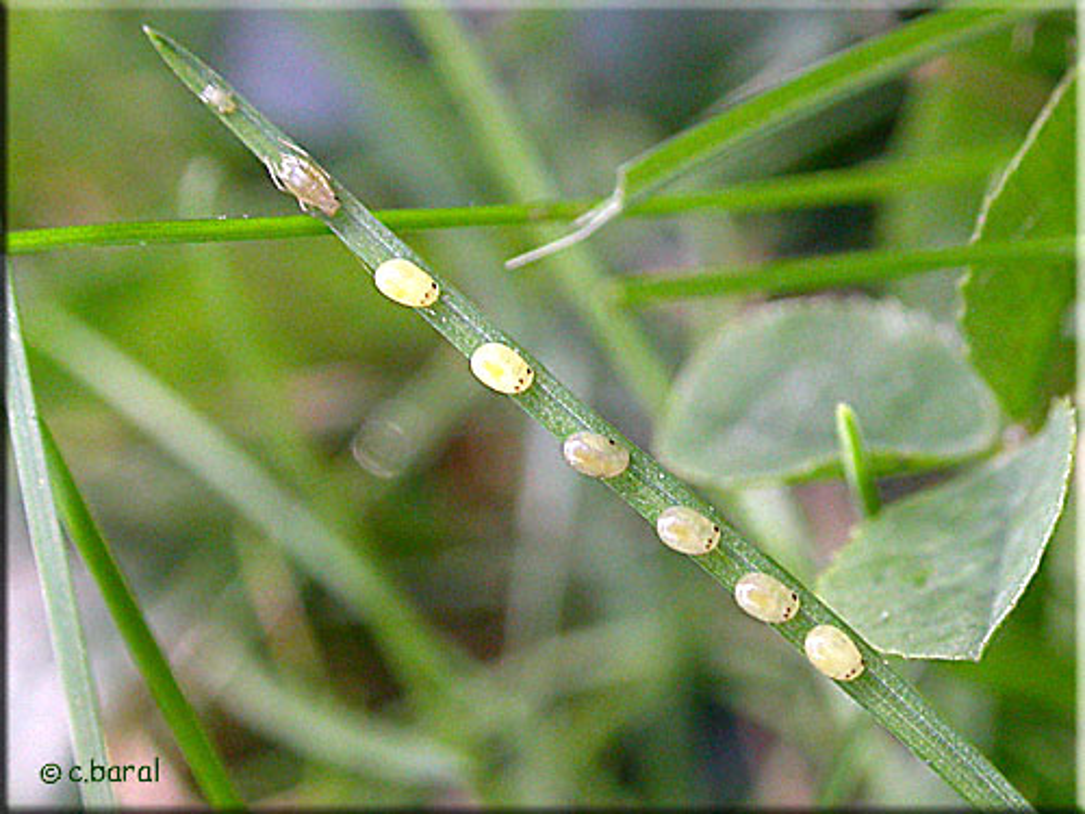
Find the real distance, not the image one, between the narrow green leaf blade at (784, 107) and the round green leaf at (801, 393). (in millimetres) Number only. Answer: 10
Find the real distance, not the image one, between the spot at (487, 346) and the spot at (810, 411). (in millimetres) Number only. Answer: 18
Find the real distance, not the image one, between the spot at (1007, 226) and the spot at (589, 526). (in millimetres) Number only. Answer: 32
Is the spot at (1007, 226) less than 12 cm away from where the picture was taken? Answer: yes
